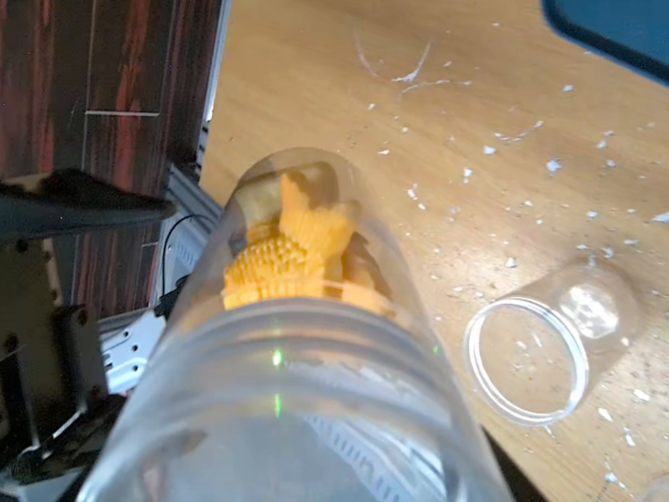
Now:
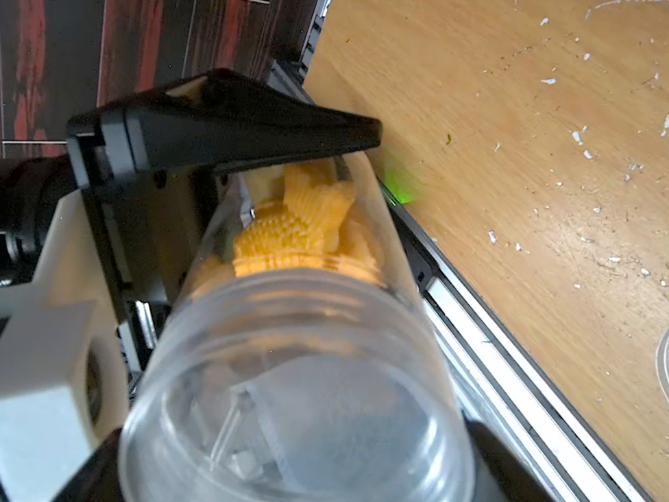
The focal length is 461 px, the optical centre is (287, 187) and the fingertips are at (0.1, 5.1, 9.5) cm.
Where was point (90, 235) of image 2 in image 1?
out of view
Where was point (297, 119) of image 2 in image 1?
[122, 199]
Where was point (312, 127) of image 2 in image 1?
[137, 204]
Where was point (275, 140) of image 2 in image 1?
[101, 214]
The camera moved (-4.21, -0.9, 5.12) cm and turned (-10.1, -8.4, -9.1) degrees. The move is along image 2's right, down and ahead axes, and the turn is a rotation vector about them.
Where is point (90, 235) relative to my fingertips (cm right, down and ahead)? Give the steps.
Same point in image 1: out of view, so can't triangulate
Estimated depth ≈ 15.7 cm
Right of the camera ≈ -6.8 cm
Down from the camera ≈ 1.5 cm
Offset = (right, down, depth) − fingertips = (-6.8, 1.5, 15.7) − (0.1, 5.1, 9.5) = (-6.9, -3.6, 6.2) cm
Is that point where the fingertips would close? no
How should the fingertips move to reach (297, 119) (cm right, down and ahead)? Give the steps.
Same point in image 1: (122, 199)
Lens distortion: small
Corrected for the turn = (122, 199) rotated by (10.1, 8.4, 9.1) degrees = (199, 98)
Parallax in x = 199 − 297 = -98 px
Pixels from centre = 199 − 287 = -88 px
Depth = (focal length × move right − pixels from centre × move ahead) ÷ parallax = (461 × (-4.21) − (-88) × 5.12) ÷ (-98) = (-1940.81 − (-450.56)) ÷ (-98) = -1490.25 ÷ (-98) = 15.2 cm
Right of the camera = (x − centre x) × depth ÷ focal length = (297 − 287) × 15.2 ÷ 461 = 0.3 cm
Down from the camera = (y − centre y) × depth ÷ focal length = (119 − 187) × 15.2 ÷ 461 = -2.2 cm
Offset = (right, down, depth) − fingertips = (0.3, -2.2, 15.2) − (0.1, 5.1, 9.5) = (0.2, -7.3, 5.7) cm
Is that point where the fingertips would close? no
